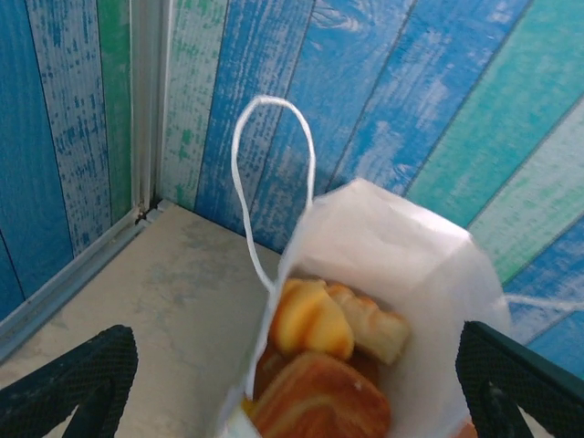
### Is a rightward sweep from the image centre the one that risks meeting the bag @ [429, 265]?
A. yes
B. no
A.

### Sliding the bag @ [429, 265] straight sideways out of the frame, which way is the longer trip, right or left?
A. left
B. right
A.

